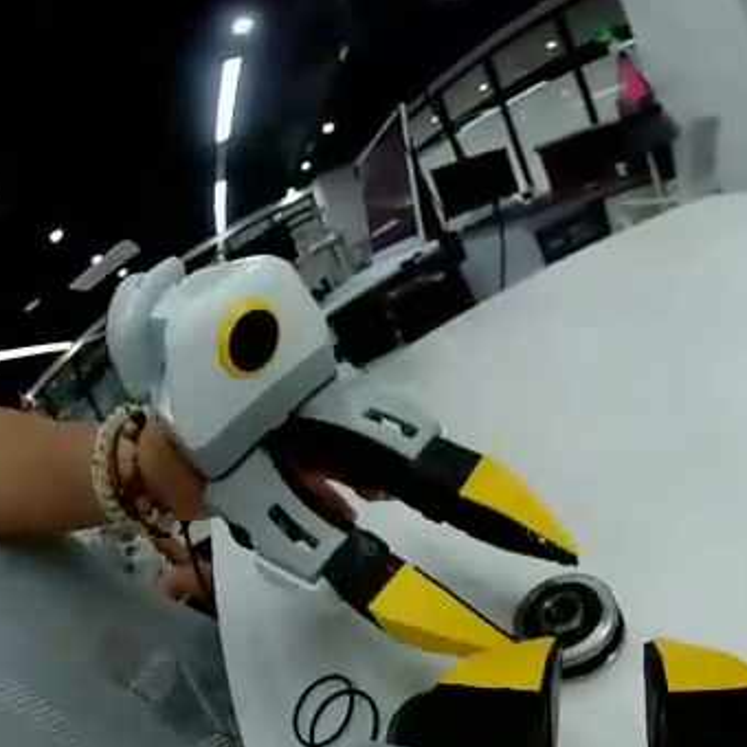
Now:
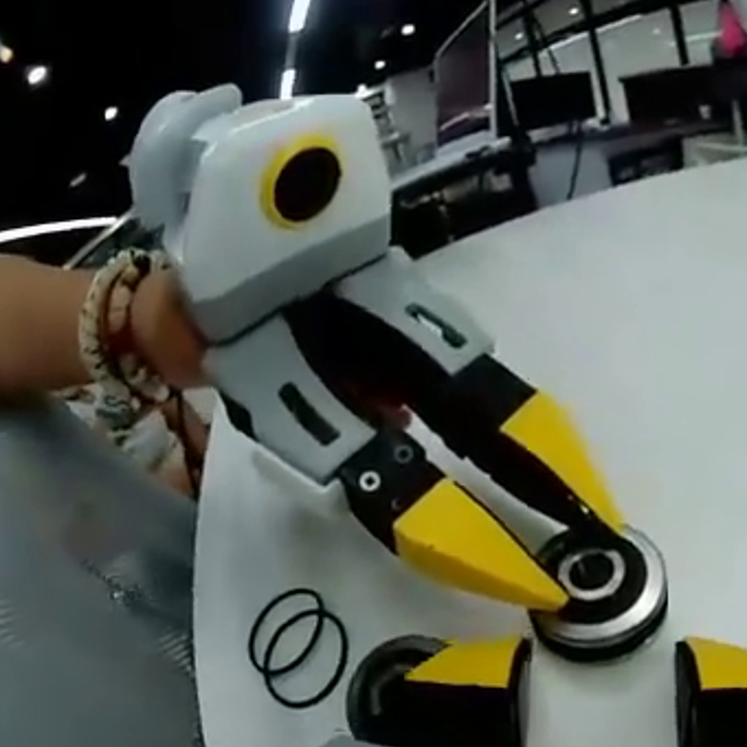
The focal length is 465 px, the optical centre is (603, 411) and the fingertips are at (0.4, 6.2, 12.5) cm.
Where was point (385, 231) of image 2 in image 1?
[330, 357]
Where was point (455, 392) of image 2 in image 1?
[418, 472]
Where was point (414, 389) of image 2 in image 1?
[385, 478]
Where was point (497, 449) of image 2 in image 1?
[463, 510]
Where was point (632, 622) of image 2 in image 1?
[593, 644]
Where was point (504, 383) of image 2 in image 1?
[455, 456]
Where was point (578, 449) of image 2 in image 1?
[528, 496]
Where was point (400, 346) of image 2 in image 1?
[366, 445]
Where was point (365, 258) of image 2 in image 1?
[319, 382]
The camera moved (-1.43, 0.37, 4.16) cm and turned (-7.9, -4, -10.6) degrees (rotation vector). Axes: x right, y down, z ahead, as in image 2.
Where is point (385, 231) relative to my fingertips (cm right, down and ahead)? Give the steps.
In image 1: (330, 357)
Lens distortion: too large to triangulate
Depth ≈ 14.0 cm
Right of the camera ≈ -7.6 cm
Down from the camera ≈ -6.3 cm
Offset = (right, down, depth) - fingertips = (-7.6, -6.3, 14.0) - (0.4, 6.2, 12.5) = (-8.0, -12.5, 1.5) cm
Between the fingers? no
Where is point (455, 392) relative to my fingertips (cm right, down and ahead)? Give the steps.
In image 1: (418, 472)
Lens distortion: too large to triangulate
Depth ≈ 13.3 cm
Right of the camera ≈ -4.4 cm
Down from the camera ≈ -0.6 cm
Offset = (right, down, depth) - fingertips = (-4.4, -0.6, 13.3) - (0.4, 6.2, 12.5) = (-4.8, -6.8, 0.8) cm
Between the fingers? no
